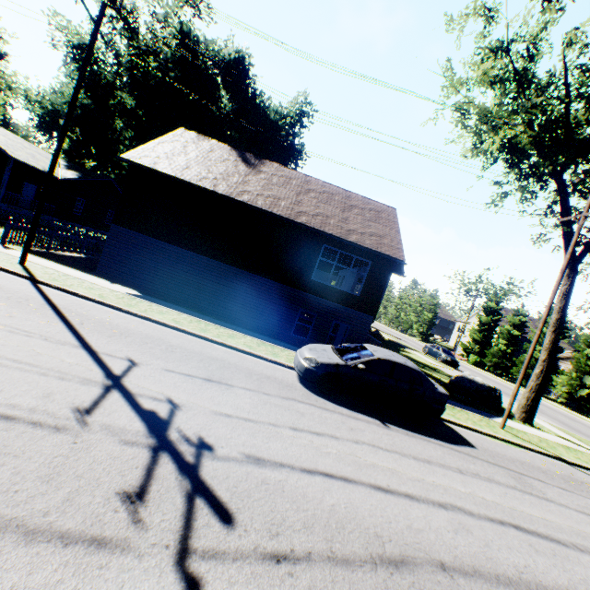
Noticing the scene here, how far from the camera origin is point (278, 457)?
4.83 metres

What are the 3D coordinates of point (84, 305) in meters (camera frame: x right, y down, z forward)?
(-6.40, 0.32, 8.96)

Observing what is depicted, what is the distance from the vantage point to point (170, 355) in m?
7.46

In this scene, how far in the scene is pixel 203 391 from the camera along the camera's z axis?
6.18 meters

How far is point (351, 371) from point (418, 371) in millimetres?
2216

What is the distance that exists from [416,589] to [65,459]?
4224 mm

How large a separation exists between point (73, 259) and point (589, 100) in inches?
1014

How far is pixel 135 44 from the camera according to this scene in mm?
33375

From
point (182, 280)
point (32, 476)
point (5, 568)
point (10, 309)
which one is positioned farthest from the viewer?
point (182, 280)

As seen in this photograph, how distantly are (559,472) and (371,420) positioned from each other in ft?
21.9

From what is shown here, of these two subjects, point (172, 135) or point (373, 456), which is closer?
point (373, 456)

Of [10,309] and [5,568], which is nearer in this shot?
[5,568]

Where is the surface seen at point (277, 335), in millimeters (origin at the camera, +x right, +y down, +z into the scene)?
(-1006, 2245, 16516)

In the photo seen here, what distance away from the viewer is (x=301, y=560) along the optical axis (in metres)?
3.17

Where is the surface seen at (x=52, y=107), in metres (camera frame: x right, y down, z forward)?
(-49.25, -38.04, 59.81)

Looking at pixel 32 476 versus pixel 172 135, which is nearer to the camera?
pixel 32 476

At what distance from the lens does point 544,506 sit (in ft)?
21.3

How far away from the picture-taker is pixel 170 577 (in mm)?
2574

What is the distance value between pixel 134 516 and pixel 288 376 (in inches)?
249

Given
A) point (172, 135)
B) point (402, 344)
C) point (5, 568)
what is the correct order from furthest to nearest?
point (402, 344)
point (172, 135)
point (5, 568)

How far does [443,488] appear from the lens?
5734 millimetres

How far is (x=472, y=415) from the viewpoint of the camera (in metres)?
12.2

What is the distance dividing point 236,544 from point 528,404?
1743cm
